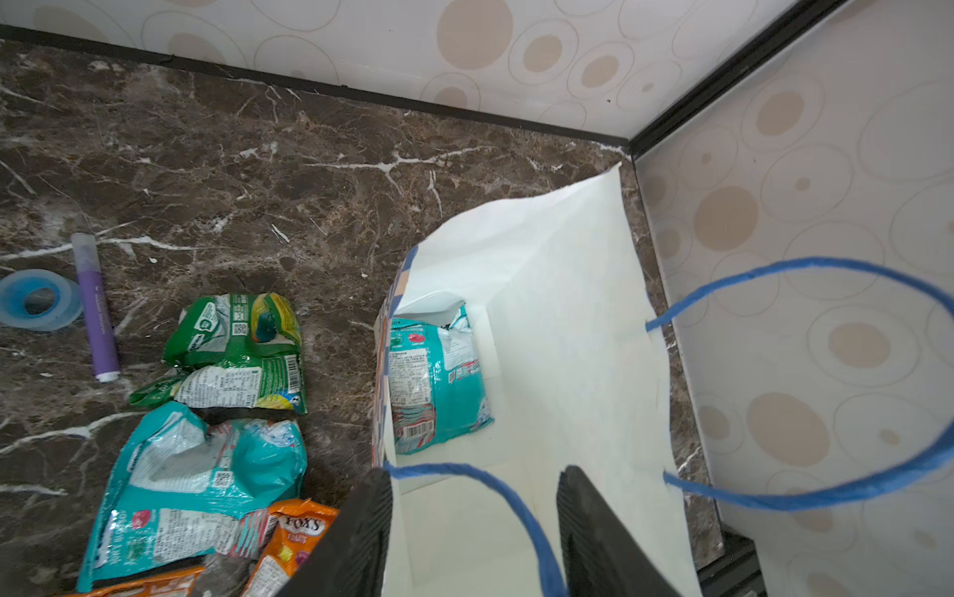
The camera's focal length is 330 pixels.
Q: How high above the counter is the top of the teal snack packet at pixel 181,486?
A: 5.7 cm.
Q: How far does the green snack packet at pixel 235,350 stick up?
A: 6.9 cm.
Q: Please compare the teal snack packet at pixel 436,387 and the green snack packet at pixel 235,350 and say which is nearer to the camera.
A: The green snack packet.
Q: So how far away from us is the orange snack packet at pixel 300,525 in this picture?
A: 30.3 cm.
